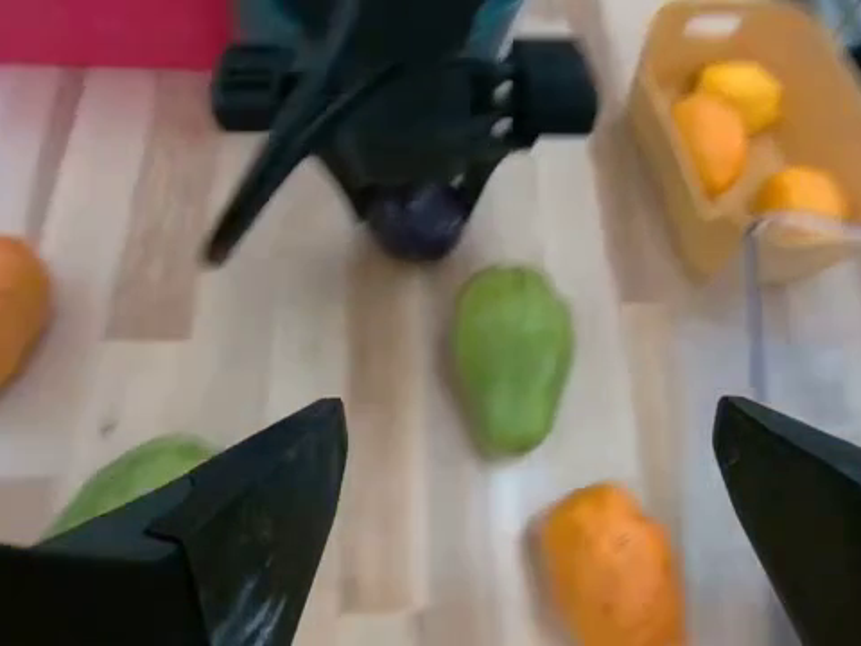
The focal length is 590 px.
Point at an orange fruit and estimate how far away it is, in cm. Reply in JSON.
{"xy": [707, 119], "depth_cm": 40.2}
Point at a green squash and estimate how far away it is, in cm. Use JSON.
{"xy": [512, 316], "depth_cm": 31.3}
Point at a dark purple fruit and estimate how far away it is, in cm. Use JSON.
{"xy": [417, 218], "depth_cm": 33.6}
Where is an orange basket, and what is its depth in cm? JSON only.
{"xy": [831, 133], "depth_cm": 42.8}
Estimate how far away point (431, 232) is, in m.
0.340
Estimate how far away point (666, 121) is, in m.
0.397
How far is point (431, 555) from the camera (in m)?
0.306
